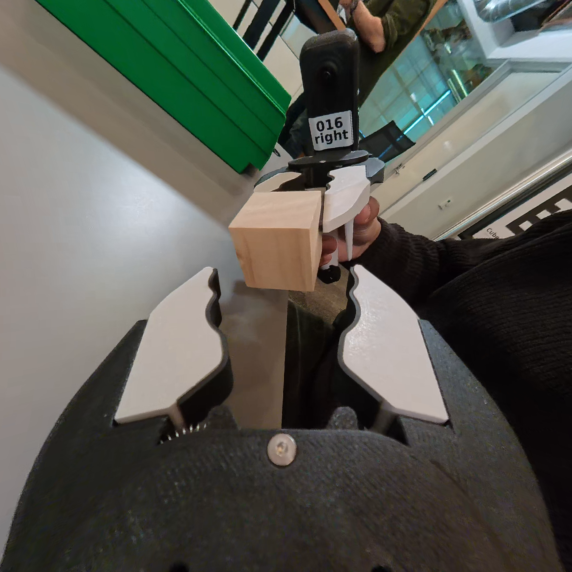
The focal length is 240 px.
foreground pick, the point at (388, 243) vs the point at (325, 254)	point at (325, 254)
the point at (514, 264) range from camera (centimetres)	25.5
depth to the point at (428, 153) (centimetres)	317.6
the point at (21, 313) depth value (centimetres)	11.5
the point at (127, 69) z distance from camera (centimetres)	28.1
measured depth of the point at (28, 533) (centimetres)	4.3
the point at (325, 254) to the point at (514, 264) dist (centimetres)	20.6
